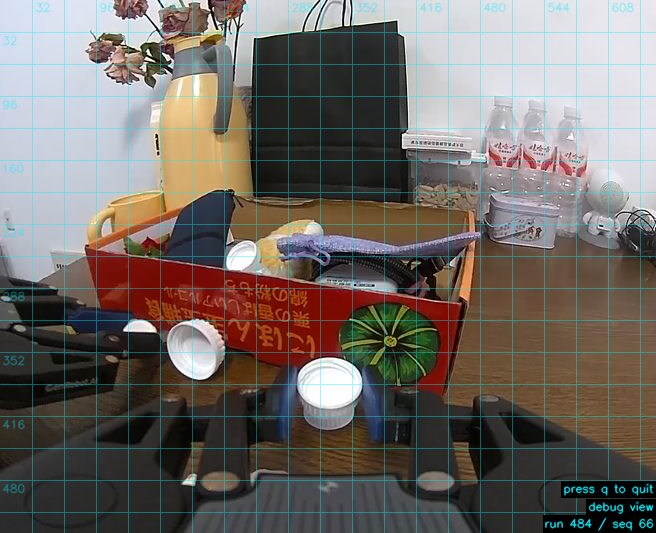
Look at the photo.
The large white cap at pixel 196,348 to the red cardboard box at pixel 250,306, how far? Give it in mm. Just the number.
53
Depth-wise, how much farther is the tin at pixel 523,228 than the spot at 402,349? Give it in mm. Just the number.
278
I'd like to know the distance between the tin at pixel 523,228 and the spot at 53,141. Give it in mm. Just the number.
1298
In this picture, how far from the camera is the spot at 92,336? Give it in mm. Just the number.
175
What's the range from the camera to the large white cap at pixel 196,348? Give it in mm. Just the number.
239
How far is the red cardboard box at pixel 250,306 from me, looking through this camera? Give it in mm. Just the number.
231
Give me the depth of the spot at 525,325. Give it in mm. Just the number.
289
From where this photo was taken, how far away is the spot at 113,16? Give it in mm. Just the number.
684
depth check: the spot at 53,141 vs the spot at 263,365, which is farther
spot at 53,141
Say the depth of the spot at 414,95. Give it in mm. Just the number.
587
